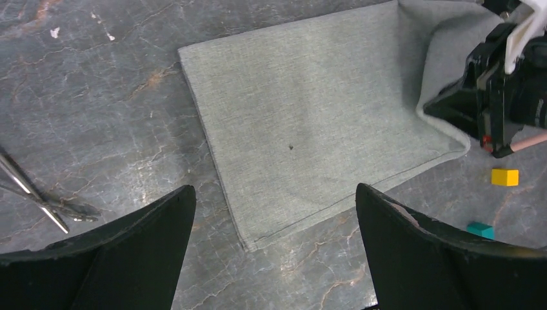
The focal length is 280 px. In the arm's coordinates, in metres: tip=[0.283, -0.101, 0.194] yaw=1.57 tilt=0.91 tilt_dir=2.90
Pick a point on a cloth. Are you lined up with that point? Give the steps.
Cloth: at (314, 87)
Going straight down, the gripper lands at: (229, 170)
Offset right in the picture ≈ 0.107 m
Offset up in the picture ≈ 0.102 m
Picture right, in the arm's axes = (cos(yaw), sin(yaw)) = (cos(1.57), sin(1.57)) = (0.001, 1.000)
Picture up, in the arm's axes = (-sin(yaw), cos(yaw)) = (-1.000, 0.001)
Move = offset right * picture right + offset up * picture up = 0.107 * (0.001, 1.000) + 0.102 * (-1.000, 0.001) = (-0.102, 0.107) m
Target = tip + move = (0.283, -0.101) + (-0.102, 0.107) = (0.181, 0.006) m
Distance to move = sqrt((-0.102)^2 + 0.107^2) = 0.148 m
Lined up (within 0.02 m)? 0.148 >= 0.02, so no
